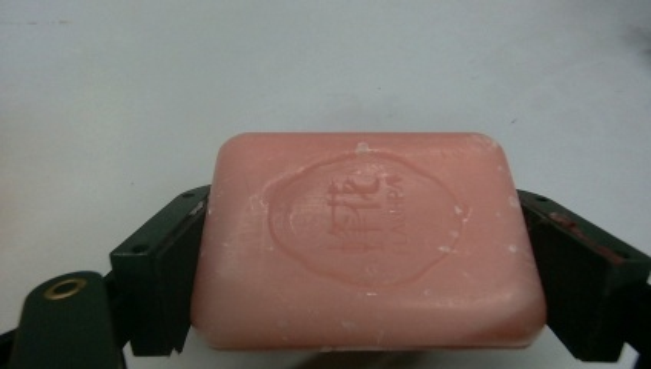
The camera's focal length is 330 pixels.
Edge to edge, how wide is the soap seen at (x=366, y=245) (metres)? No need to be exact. approximately 0.04 m
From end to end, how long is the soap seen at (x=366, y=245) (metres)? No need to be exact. approximately 0.07 m
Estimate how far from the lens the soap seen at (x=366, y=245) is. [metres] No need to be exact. approximately 0.07 m
